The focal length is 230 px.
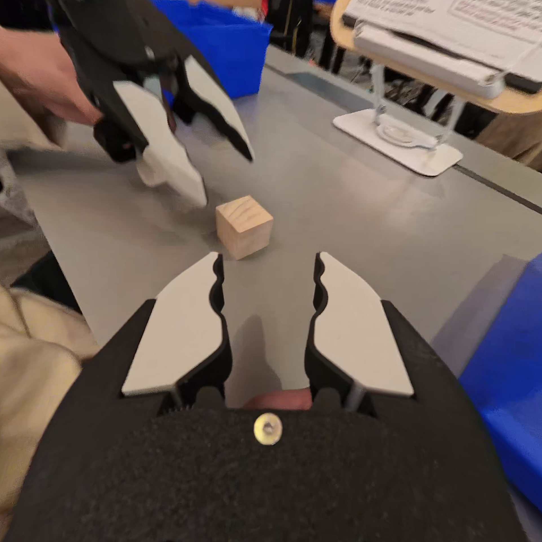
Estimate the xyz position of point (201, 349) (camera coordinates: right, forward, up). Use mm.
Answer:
(-22, 71, -24)

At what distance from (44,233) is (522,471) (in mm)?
387

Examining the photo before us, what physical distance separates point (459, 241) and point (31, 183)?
508 millimetres

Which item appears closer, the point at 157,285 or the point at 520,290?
the point at 157,285

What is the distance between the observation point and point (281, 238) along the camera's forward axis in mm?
253

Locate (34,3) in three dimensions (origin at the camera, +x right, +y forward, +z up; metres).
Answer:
(-0.584, 0.560, 0.659)

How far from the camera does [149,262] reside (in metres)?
0.210

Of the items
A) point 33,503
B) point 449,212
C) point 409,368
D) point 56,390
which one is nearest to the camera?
point 33,503

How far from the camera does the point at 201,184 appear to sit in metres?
0.185

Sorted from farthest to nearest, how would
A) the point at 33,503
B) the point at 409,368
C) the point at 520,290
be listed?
the point at 520,290
the point at 409,368
the point at 33,503

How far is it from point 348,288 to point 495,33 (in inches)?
15.82

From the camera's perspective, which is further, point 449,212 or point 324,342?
point 449,212

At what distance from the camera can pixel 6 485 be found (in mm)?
166

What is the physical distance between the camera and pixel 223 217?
0.673 ft

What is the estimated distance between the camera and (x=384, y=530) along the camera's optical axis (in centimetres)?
3.7

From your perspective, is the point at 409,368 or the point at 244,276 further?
the point at 244,276

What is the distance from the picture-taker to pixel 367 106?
0.546 meters

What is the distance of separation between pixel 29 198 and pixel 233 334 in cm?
25.5

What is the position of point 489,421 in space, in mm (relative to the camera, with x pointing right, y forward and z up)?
(119, 125, -83)

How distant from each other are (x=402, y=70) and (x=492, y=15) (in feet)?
0.307

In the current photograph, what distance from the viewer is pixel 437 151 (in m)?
0.438

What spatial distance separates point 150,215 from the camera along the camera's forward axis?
0.802 ft

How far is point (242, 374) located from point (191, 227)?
0.157 metres
